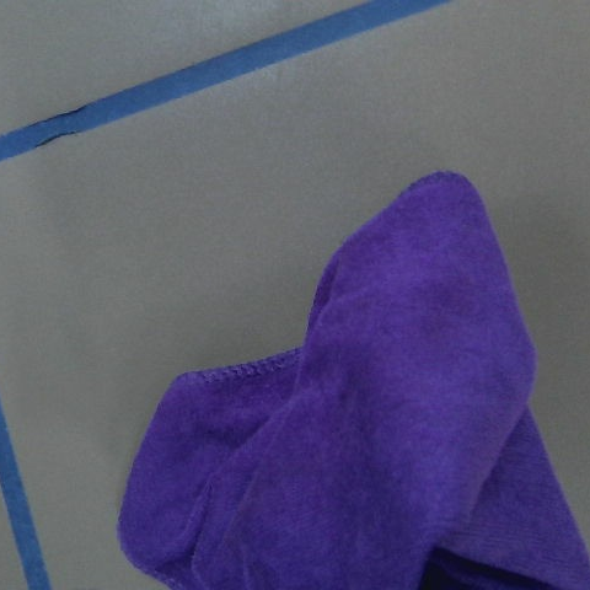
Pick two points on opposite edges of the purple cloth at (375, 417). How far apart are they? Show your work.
Real size: about 13.8 cm
Opposite edges: (127, 483), (534, 375)
Size in pixels = sqrt((534 - 127)^2 + (483 - 375)^2) = 421 px
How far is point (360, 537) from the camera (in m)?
0.135
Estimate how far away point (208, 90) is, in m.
0.215
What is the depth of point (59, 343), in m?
0.226
